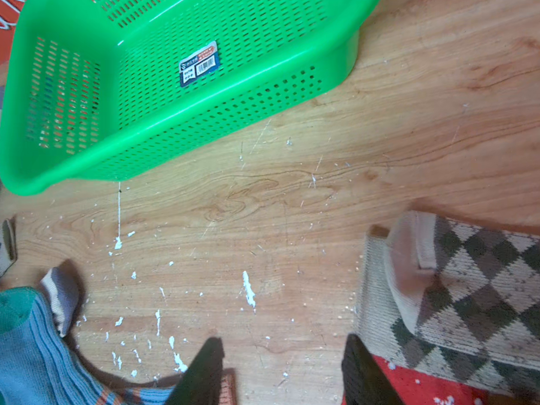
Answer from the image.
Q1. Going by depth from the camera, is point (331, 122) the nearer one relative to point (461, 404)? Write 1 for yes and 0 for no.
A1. 0

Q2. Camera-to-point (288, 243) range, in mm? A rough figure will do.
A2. about 246 mm

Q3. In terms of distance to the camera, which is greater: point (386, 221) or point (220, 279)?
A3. point (220, 279)

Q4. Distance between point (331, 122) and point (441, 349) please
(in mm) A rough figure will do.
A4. about 175 mm

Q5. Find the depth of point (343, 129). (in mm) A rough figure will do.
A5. about 244 mm

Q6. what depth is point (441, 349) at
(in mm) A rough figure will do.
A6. about 172 mm

